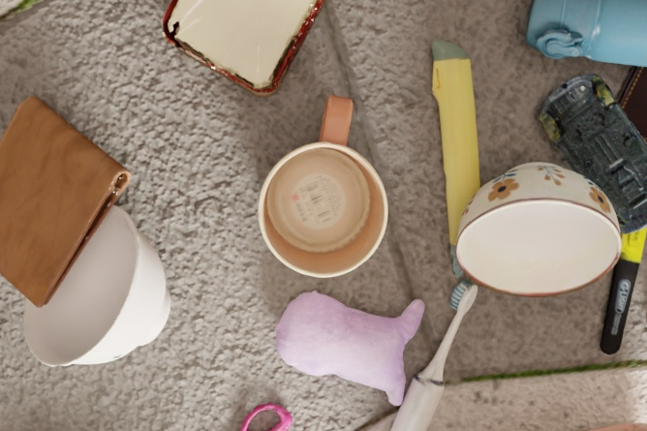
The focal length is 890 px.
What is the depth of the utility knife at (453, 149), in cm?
65.1
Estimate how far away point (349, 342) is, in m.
0.64
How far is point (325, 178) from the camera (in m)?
0.56
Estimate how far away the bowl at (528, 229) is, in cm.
63.2
